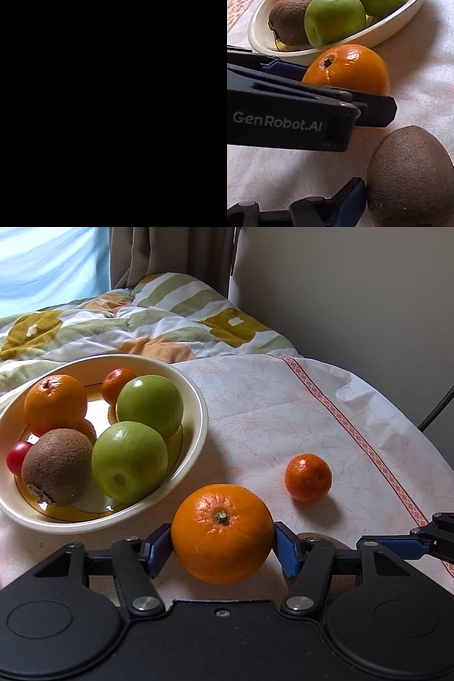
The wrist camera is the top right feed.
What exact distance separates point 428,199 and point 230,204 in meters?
0.167

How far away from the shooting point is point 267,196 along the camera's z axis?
0.727ft

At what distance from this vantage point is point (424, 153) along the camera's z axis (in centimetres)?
14.3

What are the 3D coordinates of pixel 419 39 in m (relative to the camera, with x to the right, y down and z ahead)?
(0.066, -0.064, 0.255)

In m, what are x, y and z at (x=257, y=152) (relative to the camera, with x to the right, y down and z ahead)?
(-0.070, 0.032, 0.252)

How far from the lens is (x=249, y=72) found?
13.6 centimetres

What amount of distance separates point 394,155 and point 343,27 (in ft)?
0.422

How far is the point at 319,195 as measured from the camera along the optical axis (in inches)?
8.06

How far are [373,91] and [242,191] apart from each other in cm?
13.3

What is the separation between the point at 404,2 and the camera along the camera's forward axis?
0.255m

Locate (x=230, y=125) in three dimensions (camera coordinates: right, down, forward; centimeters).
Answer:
(-4.0, 0.4, 10.6)

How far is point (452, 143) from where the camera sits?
187 mm

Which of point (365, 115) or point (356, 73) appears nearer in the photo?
point (365, 115)

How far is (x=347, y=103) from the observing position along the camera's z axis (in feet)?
0.447

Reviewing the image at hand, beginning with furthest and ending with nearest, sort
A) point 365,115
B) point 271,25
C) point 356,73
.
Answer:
point 271,25, point 356,73, point 365,115

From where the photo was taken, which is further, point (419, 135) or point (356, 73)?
point (356, 73)

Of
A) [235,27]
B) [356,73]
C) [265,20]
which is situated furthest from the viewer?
[235,27]

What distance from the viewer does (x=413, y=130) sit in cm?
16.4

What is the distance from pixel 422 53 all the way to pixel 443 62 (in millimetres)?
22

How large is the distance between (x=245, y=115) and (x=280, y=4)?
20.6 cm

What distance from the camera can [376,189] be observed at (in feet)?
0.461

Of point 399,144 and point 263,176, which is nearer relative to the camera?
point 399,144

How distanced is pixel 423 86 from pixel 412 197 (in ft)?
0.366
